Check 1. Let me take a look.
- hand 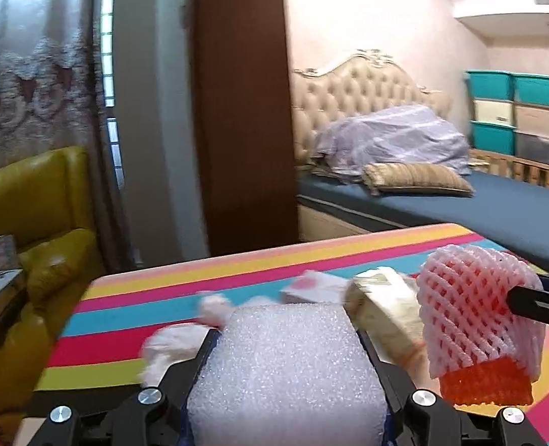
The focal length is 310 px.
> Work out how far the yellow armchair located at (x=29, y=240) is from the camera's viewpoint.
about 1.126 meters
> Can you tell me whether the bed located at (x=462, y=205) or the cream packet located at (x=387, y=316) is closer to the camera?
the cream packet
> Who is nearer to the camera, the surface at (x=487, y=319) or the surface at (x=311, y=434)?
the surface at (x=311, y=434)
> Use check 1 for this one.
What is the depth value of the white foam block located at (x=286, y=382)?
about 0.084 meters
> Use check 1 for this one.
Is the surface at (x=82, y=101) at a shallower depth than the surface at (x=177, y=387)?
no
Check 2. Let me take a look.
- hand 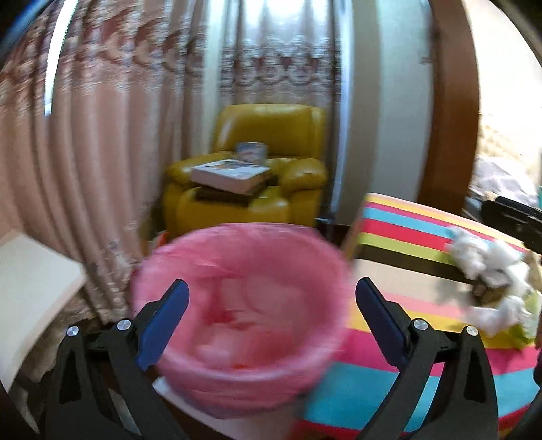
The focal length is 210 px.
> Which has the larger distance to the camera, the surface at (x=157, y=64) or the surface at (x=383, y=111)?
the surface at (x=383, y=111)
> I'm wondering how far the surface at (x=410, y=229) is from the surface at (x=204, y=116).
about 1.538 meters
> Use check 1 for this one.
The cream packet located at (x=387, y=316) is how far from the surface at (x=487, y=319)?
about 0.122 meters
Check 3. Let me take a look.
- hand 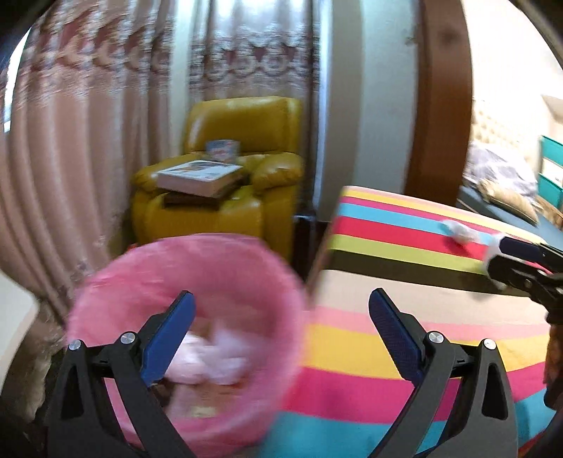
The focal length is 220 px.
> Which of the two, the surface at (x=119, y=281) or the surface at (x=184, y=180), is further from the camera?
the surface at (x=184, y=180)
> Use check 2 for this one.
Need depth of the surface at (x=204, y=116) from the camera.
about 1.384 meters
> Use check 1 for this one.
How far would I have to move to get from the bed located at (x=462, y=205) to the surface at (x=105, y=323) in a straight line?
about 1.414 meters
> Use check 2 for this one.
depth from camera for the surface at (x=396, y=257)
about 0.303 meters
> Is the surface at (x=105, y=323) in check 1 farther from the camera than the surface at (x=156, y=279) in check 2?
yes
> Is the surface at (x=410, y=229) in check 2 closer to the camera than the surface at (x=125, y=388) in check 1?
no
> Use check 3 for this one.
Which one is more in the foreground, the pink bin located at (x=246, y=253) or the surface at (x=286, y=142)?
the pink bin located at (x=246, y=253)
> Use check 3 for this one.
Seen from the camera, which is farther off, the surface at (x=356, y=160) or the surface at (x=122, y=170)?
the surface at (x=356, y=160)
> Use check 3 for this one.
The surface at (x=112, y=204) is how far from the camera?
about 0.891 meters
